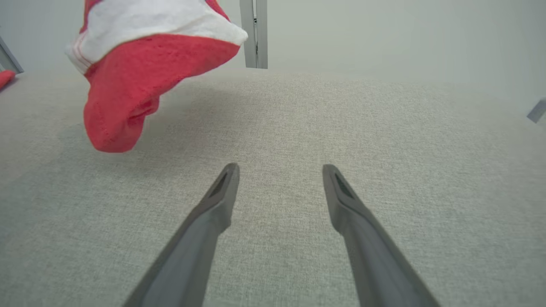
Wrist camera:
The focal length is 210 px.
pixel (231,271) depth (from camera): 14.1 centimeters
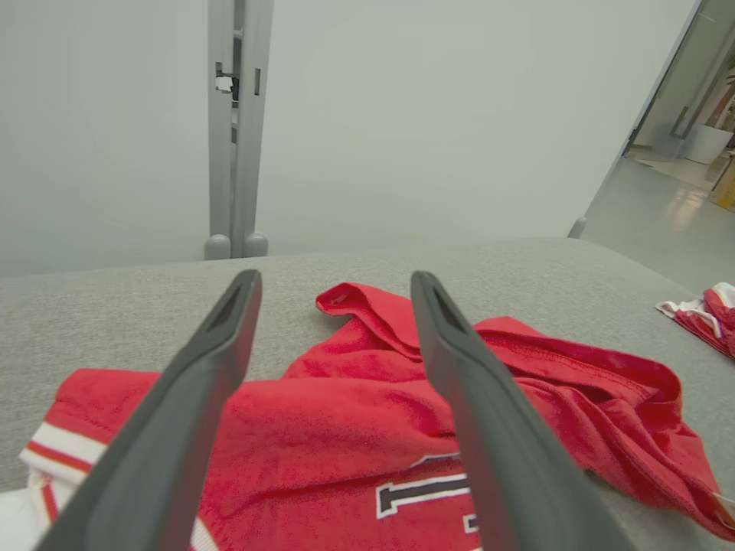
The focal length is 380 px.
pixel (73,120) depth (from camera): 41.5 centimeters
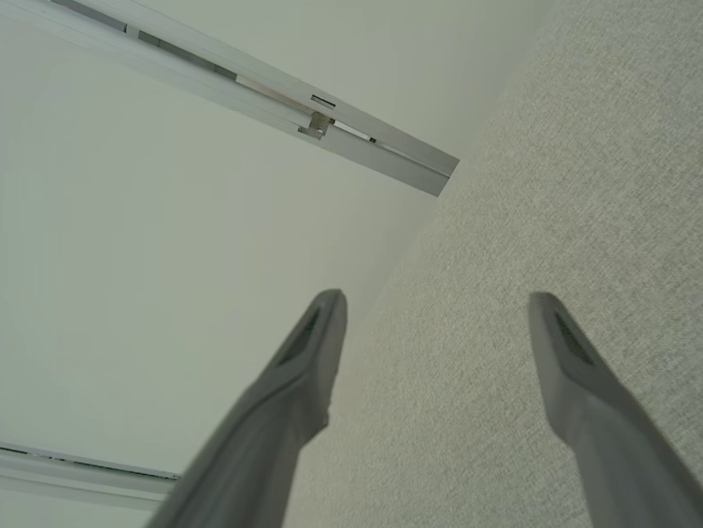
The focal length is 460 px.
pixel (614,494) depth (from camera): 6.1 centimeters
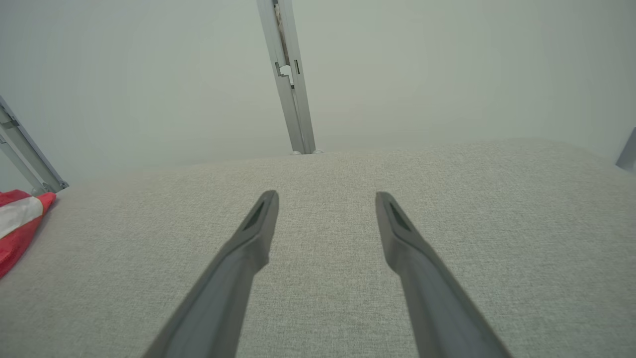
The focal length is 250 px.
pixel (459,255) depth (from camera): 22.3 centimeters
